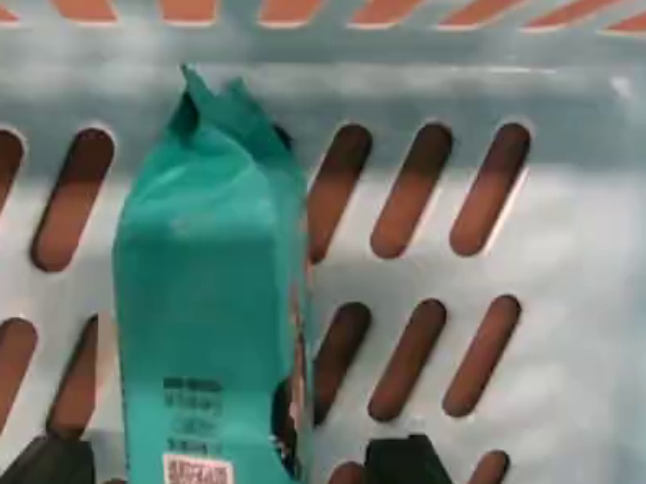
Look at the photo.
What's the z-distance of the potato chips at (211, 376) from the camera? 4.8 in
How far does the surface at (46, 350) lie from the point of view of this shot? 6.2 in
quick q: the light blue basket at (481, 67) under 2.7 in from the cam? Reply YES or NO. NO
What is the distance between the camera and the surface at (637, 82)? 6.6 in
